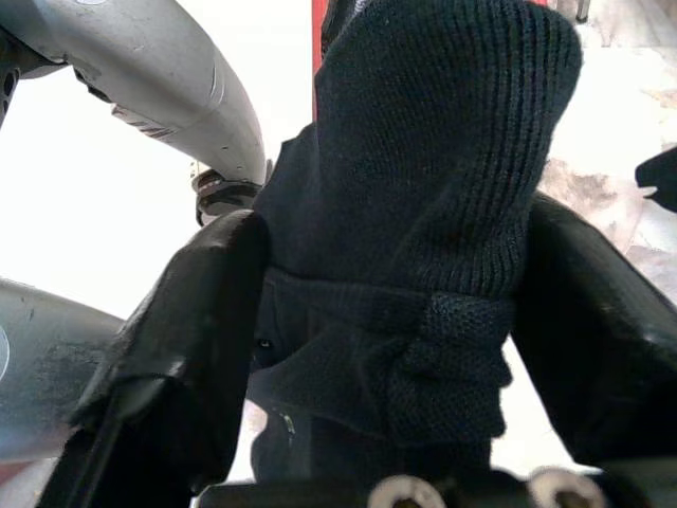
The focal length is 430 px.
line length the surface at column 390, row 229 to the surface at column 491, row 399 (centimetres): 3.3
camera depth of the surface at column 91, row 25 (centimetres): 23.9
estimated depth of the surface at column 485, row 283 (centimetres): 7.0
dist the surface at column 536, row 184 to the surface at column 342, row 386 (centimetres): 5.0
